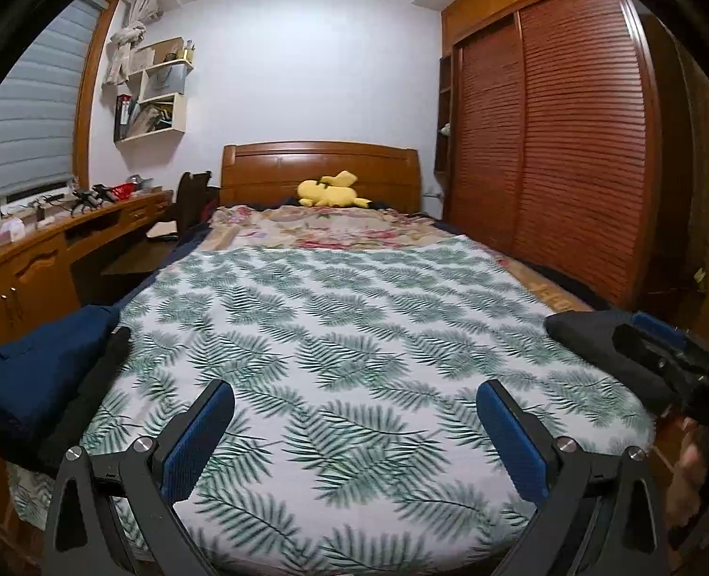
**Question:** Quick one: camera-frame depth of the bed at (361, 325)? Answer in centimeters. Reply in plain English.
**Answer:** Approximately 60.7cm.

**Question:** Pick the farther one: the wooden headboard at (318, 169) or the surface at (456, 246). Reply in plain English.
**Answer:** The wooden headboard at (318, 169) is farther.

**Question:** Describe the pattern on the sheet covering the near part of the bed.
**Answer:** It has green fern-like or palm-like leaves printed on a white background.

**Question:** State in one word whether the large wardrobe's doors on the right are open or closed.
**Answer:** Closed

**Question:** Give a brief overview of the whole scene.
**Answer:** This is a bedroom with a large bed in the middle and a yellow plush toy near its headboard. A wooden desk runs along the left wall under a window with a blind, and a tall wooden wardrobe stands on the right. Black gripper fingers with blue pads are visible in the foreground.

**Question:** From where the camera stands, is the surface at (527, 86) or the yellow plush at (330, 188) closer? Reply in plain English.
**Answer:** I'd say the surface at (527, 86).

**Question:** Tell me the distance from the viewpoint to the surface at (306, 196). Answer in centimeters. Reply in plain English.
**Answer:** About 175.1cm from the camera.

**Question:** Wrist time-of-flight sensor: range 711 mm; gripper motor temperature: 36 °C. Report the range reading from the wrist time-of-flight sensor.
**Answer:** 711 mm

